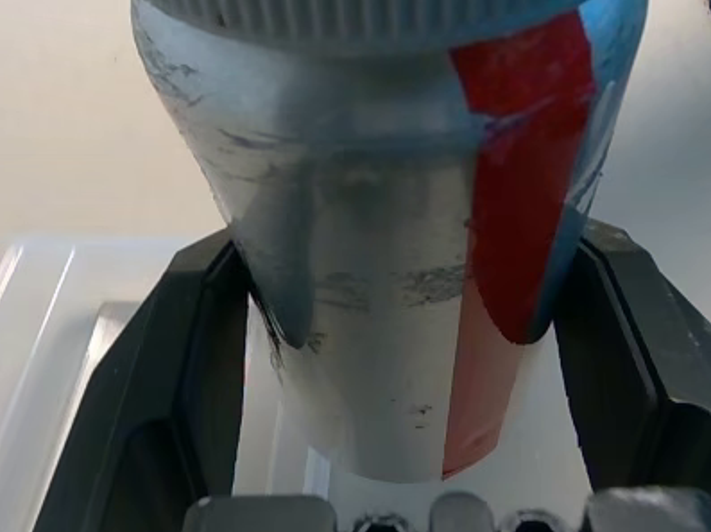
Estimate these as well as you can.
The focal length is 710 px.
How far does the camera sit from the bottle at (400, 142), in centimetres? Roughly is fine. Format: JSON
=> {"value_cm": 7}
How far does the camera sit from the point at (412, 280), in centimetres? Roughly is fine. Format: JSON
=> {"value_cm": 9}
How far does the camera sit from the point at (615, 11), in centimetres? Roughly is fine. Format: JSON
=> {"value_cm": 7}
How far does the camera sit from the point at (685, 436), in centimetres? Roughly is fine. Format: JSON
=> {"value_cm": 9}
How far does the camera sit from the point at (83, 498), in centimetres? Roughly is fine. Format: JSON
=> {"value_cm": 8}
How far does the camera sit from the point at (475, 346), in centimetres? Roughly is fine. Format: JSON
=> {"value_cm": 11}
